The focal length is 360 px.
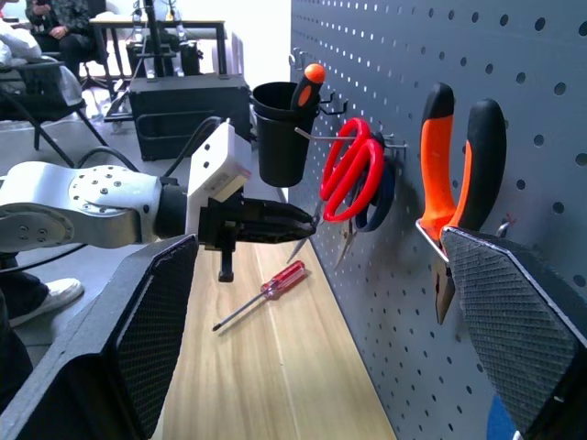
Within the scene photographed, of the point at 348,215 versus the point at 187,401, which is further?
the point at 187,401

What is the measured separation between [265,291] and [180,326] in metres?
0.439

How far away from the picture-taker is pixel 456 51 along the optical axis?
0.238 m

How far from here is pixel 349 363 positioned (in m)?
0.427

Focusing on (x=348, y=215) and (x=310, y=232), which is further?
(x=310, y=232)

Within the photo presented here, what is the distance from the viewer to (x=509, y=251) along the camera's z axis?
77 mm

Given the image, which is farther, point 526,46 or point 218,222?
point 218,222

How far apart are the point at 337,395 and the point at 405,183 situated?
24.4 centimetres

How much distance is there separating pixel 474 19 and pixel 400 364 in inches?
12.67

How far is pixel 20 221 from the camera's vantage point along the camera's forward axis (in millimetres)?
288

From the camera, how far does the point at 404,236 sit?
32.5 centimetres

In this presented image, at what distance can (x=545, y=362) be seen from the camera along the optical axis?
6.5cm

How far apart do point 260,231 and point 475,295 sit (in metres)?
0.260

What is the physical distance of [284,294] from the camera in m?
0.528

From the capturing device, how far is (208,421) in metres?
0.371

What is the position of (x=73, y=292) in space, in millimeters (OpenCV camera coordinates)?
(-830, 285, 1373)

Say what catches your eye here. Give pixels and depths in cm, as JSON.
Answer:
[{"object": "screwdriver", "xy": [261, 293], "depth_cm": 51.9}]

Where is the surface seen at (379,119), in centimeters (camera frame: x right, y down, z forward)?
(8.7, -9.6, 35.0)
